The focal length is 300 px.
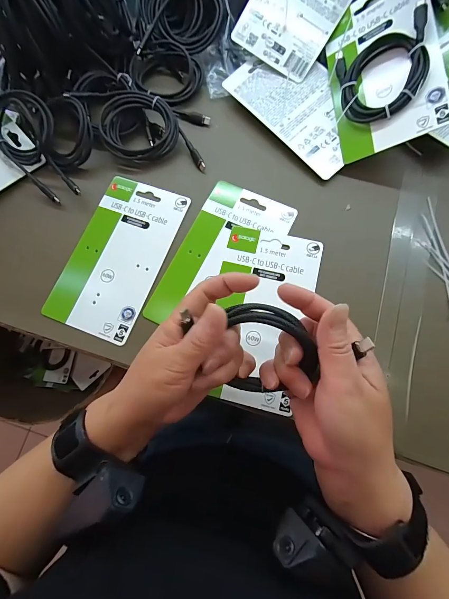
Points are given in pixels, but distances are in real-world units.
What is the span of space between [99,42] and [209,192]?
0.23 m

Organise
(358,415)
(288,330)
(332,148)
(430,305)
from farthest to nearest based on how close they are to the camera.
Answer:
(332,148), (430,305), (288,330), (358,415)

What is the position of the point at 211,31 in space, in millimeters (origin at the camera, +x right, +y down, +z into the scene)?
(-16, -326, 361)

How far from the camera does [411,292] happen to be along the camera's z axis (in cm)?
29.9

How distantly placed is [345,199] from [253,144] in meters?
0.12

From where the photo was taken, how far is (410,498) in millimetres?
192

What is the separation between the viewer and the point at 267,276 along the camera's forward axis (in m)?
0.31

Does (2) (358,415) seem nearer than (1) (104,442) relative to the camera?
Yes

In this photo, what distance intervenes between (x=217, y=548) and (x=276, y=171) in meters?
0.43

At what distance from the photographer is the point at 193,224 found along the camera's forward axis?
0.33 meters

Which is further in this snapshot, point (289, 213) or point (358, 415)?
point (289, 213)

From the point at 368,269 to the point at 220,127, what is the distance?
24.1 centimetres

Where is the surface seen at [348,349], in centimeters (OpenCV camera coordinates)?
(7.9, 3.2, 19.0)

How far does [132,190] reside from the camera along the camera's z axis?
13.62 inches

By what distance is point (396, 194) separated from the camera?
32.8 centimetres

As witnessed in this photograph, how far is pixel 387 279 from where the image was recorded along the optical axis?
0.30 m

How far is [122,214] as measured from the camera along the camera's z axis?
339 millimetres

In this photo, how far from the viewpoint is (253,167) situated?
0.34 meters

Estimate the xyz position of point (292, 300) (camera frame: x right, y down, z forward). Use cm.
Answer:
(5.0, 0.1, 21.8)

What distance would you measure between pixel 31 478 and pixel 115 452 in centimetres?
7.4

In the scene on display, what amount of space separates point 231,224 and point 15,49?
30.7cm

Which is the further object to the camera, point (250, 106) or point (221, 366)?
point (250, 106)

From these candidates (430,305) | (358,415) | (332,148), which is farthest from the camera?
(332,148)
